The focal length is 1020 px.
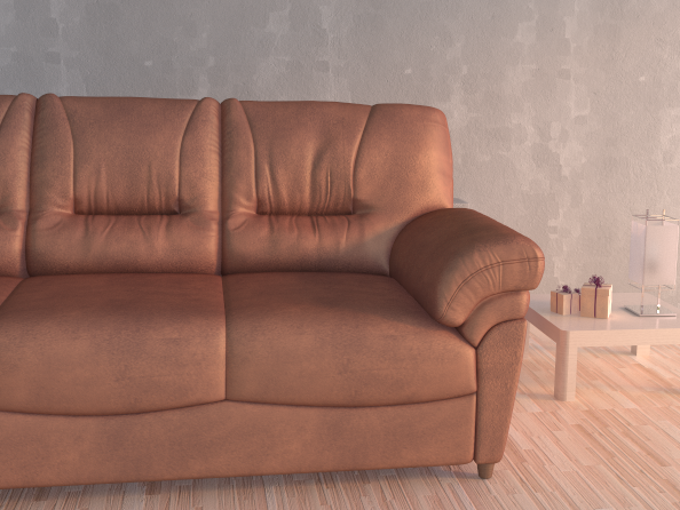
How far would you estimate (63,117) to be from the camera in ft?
10.3

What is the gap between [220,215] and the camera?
3155 mm

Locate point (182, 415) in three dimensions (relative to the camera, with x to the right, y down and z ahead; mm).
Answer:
(-381, 390, 2542)

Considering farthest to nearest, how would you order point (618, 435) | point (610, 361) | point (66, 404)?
point (610, 361) → point (618, 435) → point (66, 404)

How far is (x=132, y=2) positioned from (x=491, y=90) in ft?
4.96

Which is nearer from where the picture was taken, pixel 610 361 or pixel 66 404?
pixel 66 404

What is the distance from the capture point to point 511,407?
265cm

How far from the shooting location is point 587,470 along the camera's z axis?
277 cm

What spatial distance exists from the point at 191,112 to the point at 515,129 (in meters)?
1.65

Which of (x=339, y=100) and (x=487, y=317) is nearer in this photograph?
(x=487, y=317)

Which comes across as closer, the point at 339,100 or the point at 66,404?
the point at 66,404

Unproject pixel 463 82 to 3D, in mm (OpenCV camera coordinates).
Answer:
(520, -729, 4242)

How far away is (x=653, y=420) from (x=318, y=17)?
2066mm

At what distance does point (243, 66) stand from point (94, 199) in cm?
122

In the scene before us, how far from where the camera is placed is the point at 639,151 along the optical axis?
4403 mm

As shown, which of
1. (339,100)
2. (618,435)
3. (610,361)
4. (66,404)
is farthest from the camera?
(339,100)

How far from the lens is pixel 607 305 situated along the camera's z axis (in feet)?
11.3

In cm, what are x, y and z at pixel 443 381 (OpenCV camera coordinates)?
(26, 32, 259)

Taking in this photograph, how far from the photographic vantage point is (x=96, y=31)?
402 centimetres

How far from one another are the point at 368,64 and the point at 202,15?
70 cm

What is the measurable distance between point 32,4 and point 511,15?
1.92 m

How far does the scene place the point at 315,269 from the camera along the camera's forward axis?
3.13 m

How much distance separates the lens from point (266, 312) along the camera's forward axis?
8.53ft
